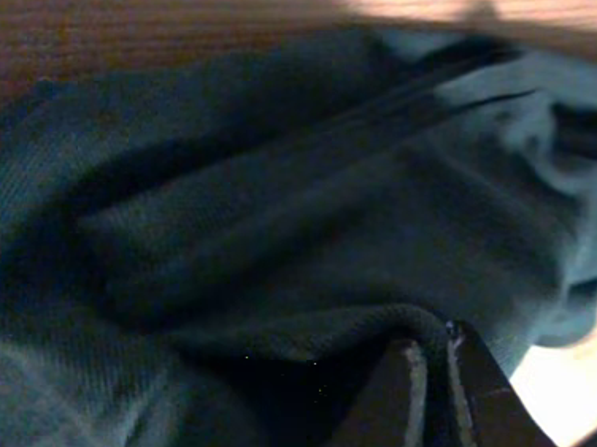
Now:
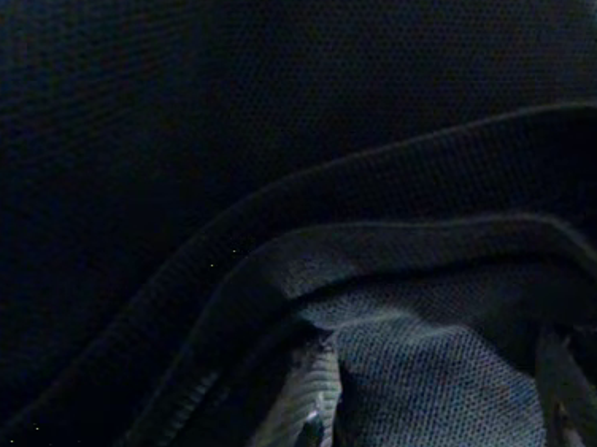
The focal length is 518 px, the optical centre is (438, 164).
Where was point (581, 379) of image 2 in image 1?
on the gripper
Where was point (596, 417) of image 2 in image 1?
on the gripper
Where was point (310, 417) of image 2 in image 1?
on the gripper
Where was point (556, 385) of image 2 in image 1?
on the gripper
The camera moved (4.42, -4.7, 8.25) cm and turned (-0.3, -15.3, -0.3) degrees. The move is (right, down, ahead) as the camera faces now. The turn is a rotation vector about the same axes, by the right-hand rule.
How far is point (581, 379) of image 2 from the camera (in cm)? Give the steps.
In image 1: it moves with the camera, so can't triangulate
Estimated depth ≈ 7.3 cm
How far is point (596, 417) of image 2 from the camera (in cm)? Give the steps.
In image 1: it moves with the camera, so can't triangulate
Estimated depth ≈ 6.8 cm
